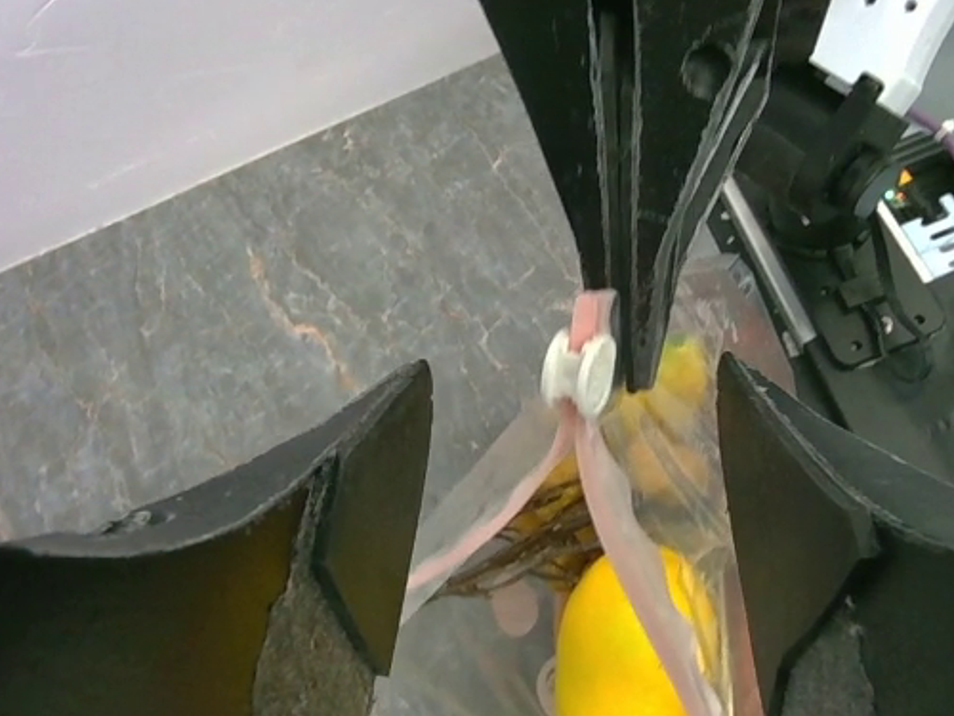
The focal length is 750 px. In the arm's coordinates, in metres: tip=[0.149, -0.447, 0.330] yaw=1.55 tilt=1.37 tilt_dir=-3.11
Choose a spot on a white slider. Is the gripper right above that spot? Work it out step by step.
White slider: pixel (573, 377)
Spot straight below the gripper: (573, 379)
Gap right in the image ~ 0.004 m
Gap up in the image ~ -0.005 m
Image right, in the arm's axes = (cos(yaw), sin(yaw)) = (cos(1.55), sin(1.55)) = (0.021, 1.000)
Image up, in the arm's axes = (-sin(yaw), cos(yaw)) = (-1.000, 0.021)
Move = gap right * image right + gap up * image up = 0.004 * (0.021, 1.000) + (-0.005) * (-1.000, 0.021) = (0.005, 0.004) m
Target = tip + move = (0.149, -0.447) + (0.005, 0.004) = (0.154, -0.443) m
Distance to move = sqrt(0.005**2 + 0.004**2) = 0.006 m
Lined up (within 0.02 m)? 0.006 < 0.02, so yes
